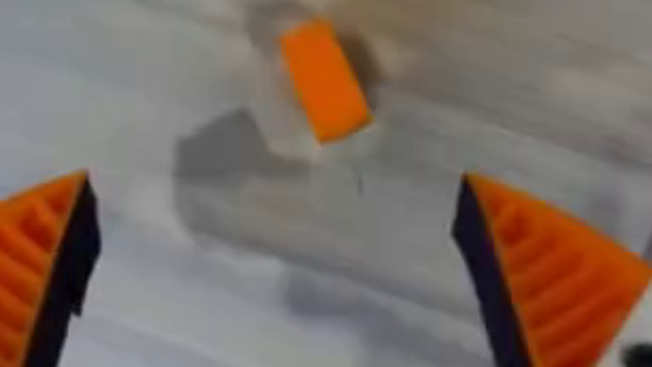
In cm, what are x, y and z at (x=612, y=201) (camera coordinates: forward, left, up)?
(35.4, -12.5, -0.8)

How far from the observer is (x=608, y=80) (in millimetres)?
343

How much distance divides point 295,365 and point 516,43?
0.580 feet

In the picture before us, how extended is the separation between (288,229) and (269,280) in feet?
0.09

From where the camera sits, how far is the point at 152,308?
36.3 centimetres

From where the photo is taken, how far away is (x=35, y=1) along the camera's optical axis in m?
0.34

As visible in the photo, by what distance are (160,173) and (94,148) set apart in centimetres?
3.2

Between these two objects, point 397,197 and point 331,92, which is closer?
point 331,92

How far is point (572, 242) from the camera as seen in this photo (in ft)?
0.51

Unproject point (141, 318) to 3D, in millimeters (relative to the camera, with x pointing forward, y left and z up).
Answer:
(364, 87, -64)

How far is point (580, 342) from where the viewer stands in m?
0.13

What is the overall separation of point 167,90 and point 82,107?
4.0 cm

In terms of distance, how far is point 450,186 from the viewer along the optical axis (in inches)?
13.86

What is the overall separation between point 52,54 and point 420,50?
6.44 inches

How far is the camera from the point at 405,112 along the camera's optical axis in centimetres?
34.5

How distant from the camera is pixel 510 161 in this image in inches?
13.77

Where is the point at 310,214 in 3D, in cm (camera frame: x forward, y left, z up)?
(35.4, 0.8, -1.4)

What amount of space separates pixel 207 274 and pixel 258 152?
0.204 ft

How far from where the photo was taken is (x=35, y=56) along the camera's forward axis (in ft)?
1.11

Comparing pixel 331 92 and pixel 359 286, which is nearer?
pixel 331 92
